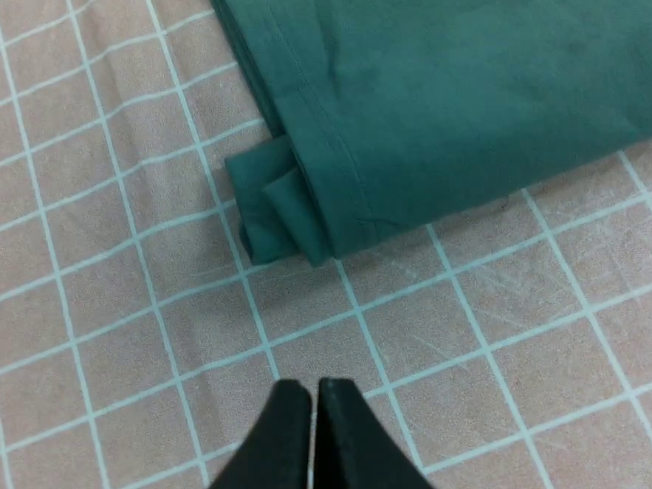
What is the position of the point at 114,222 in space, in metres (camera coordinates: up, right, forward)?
(0.012, -0.115, 0.359)

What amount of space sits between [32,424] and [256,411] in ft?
0.382

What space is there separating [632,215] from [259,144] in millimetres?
187

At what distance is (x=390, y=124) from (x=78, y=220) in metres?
0.180

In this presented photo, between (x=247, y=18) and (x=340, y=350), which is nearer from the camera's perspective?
(x=340, y=350)

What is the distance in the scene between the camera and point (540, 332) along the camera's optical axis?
12.17 inches

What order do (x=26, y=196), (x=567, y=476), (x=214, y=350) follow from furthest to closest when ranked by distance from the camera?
(x=26, y=196)
(x=214, y=350)
(x=567, y=476)

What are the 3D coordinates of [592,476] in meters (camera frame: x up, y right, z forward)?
(-0.099, 0.113, 0.287)

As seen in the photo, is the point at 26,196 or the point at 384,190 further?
the point at 26,196

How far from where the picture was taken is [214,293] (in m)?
0.337

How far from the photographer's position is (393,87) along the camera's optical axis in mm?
326

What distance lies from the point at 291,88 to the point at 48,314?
0.177 m

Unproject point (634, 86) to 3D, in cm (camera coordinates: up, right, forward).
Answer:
(6.7, 13.1, 29.3)

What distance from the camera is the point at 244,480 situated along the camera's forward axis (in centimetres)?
8.1

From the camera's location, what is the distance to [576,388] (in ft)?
0.983

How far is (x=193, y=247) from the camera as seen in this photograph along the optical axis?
0.347 m

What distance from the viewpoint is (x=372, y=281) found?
328 mm

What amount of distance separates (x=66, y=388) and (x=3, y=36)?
228mm

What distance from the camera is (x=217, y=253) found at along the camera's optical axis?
34.5 cm

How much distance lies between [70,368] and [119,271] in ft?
0.183

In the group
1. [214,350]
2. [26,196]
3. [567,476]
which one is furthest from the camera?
[26,196]

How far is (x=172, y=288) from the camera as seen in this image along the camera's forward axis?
1.116 ft

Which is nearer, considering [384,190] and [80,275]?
[384,190]
